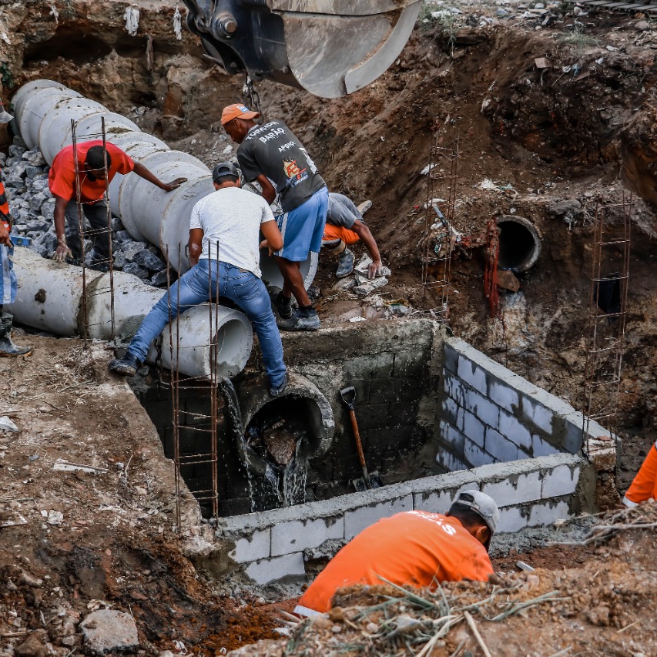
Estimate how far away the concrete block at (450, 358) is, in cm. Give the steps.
Endpoints: (449, 341), (448, 370)
Real size ≈ 23.0 cm
Size in the image = √((449 - 448)² + (370 - 341)²) = 29 px
Focal length ≈ 870 px
Distance from the camera = focal length · real size / size in the image = 870 · 23.0 / 29 = 690.0 cm
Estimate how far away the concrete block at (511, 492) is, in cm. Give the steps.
Endpoints: (484, 492), (541, 480)
Real size ≈ 36.0 cm
Size in the image = √((541 - 484)² + (492 - 480)²) = 58 px
Distance from the camera = focal length · real size / size in the image = 870 · 36.0 / 58 = 540.0 cm
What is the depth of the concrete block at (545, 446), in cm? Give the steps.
Endpoints: (532, 450), (559, 450)
Real size ≈ 18.3 cm
Size in the image = 559 - 532 = 27 px
Distance from the camera = focal length · real size / size in the image = 870 · 18.3 / 27 = 589.7 cm
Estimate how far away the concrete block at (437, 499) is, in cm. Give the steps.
Endpoints: (412, 493), (457, 494)
Real size ≈ 26.7 cm
Size in the image = √((457 - 412)² + (494 - 493)²) = 45 px
Distance from the camera = focal length · real size / size in the image = 870 · 26.7 / 45 = 516.2 cm
